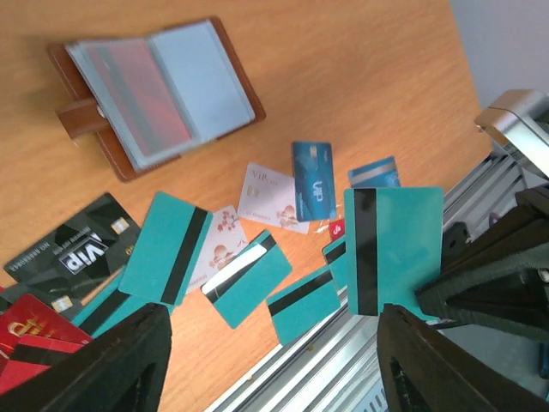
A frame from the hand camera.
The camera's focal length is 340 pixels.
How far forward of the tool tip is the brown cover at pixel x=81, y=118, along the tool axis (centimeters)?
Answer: 15.0 centimeters more.
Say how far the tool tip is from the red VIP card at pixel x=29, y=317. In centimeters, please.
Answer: roughly 22.4 centimeters
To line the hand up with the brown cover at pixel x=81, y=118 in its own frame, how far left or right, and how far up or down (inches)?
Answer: Shift 5.1 inches left and 1.0 inches up.
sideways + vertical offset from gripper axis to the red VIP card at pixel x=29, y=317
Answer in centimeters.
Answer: Go 17.2 centimeters left and 10.1 centimeters down.
